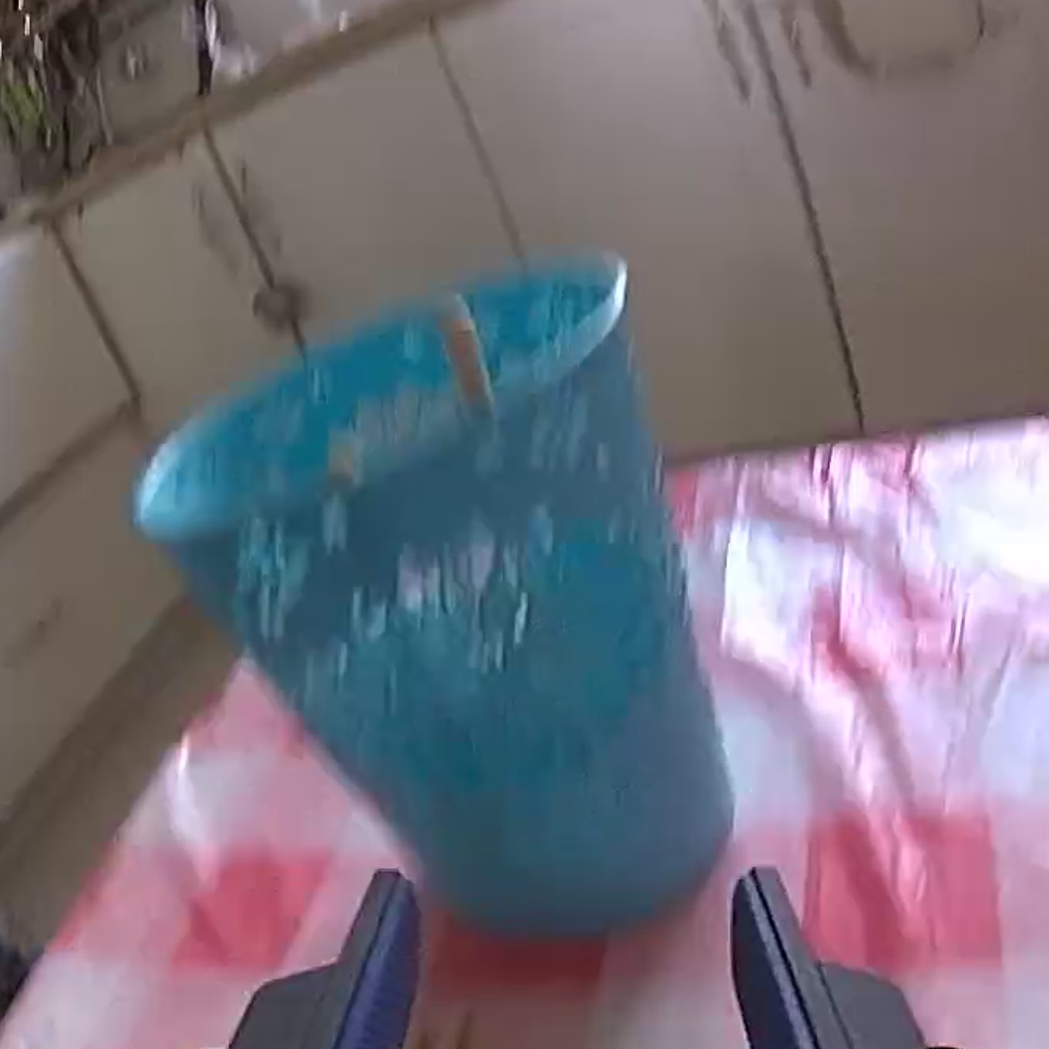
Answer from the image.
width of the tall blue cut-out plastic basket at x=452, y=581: 4.0in
